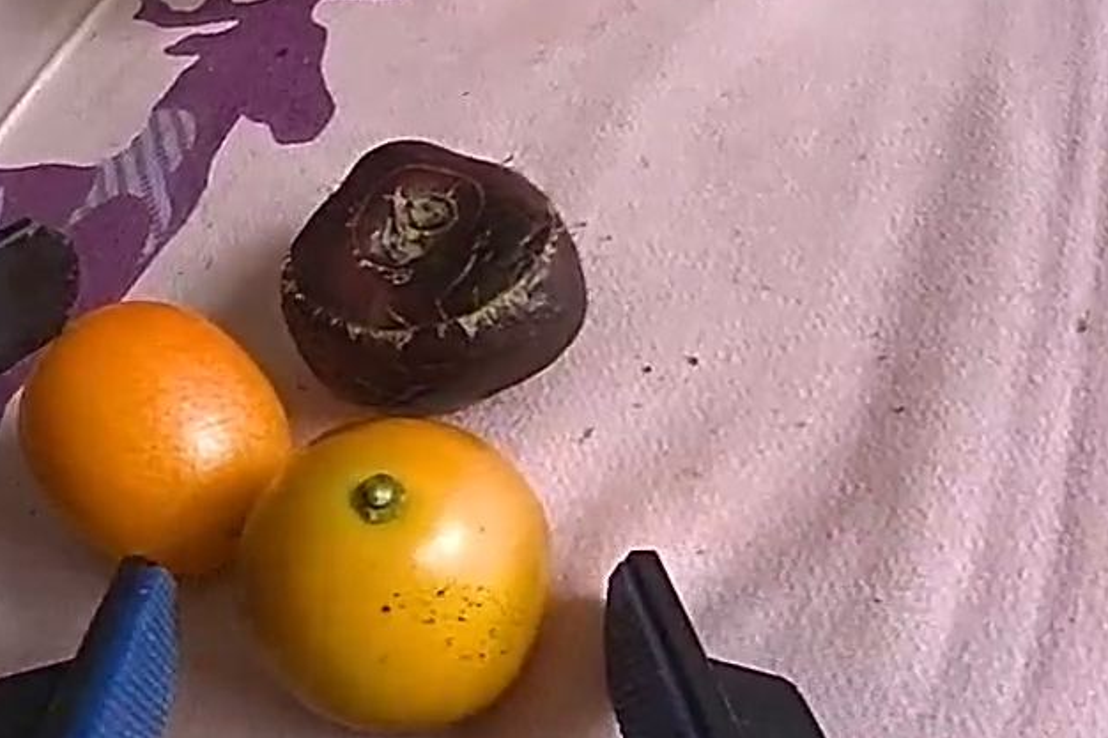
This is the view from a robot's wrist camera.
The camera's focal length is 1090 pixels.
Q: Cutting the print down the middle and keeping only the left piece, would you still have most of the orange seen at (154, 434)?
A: Yes
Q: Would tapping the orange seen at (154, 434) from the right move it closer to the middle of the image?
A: No
